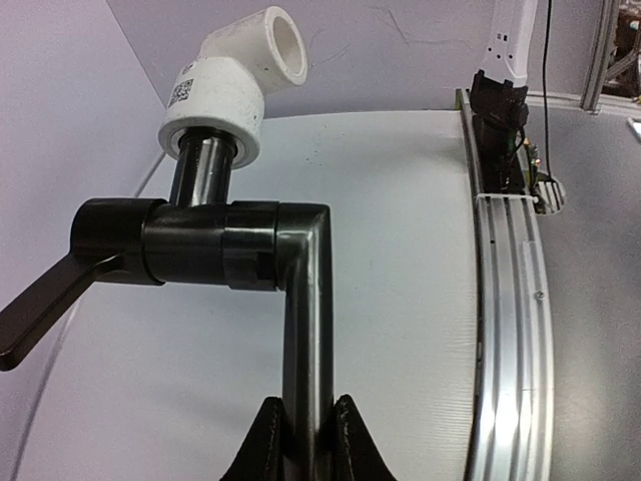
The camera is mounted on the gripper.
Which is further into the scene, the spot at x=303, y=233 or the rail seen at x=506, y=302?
the rail seen at x=506, y=302
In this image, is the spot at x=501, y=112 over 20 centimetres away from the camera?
yep
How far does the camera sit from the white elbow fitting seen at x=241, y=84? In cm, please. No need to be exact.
11 centimetres
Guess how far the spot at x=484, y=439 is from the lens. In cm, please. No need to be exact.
29 centimetres
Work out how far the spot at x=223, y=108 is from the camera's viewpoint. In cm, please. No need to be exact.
10 centimetres
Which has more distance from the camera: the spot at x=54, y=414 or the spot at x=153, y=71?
the spot at x=153, y=71
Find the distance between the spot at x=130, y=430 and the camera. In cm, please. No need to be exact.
40 centimetres
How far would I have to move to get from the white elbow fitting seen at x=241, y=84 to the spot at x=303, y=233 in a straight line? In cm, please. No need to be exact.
6 centimetres
